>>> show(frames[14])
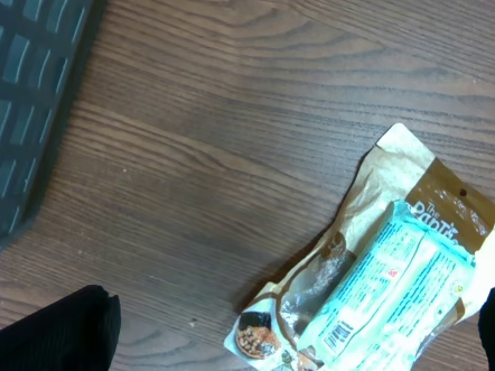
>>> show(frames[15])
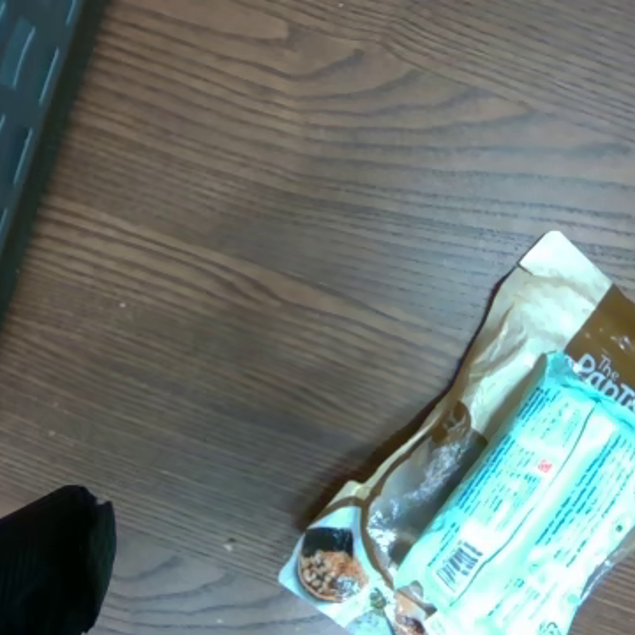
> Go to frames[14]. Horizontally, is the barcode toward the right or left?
right
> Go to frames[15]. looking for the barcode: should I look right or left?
right
